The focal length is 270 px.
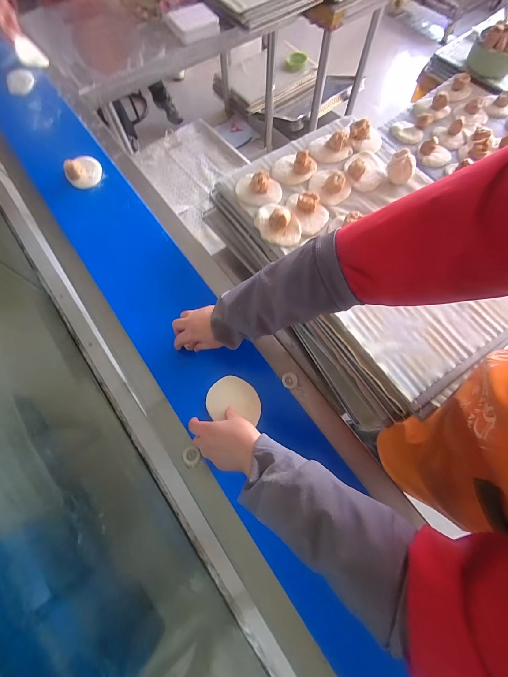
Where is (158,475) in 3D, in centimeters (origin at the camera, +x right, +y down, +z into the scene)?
(-30.5, 43.9, 85.1)

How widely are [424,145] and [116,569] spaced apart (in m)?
1.720

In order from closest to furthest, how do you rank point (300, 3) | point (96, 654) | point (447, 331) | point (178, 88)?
point (447, 331)
point (96, 654)
point (300, 3)
point (178, 88)

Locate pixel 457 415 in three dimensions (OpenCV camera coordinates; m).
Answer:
(0.348, 0.132, 0.454)

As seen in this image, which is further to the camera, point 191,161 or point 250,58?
point 250,58

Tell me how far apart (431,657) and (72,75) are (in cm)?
160.6

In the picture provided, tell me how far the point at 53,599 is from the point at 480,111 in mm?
1919

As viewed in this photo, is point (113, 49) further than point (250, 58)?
No

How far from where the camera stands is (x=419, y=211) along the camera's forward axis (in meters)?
0.235

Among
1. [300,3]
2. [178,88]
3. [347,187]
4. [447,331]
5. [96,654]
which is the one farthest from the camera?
[178,88]

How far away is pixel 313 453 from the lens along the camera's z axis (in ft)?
2.130

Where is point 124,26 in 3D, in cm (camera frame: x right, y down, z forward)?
(-51.4, -123.7, 105.1)

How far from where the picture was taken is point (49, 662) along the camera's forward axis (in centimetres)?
68.0

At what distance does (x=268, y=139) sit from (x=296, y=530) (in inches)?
78.97

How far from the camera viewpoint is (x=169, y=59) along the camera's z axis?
0.983 m

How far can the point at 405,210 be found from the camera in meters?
0.246

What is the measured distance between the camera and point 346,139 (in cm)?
59.9

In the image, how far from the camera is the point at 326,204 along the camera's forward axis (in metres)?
0.558

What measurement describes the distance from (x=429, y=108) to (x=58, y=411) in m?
1.440

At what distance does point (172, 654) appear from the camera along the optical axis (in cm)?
94.2

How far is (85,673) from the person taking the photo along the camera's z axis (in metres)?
0.722

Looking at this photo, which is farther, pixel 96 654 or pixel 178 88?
pixel 178 88

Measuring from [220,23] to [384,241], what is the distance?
1315 mm
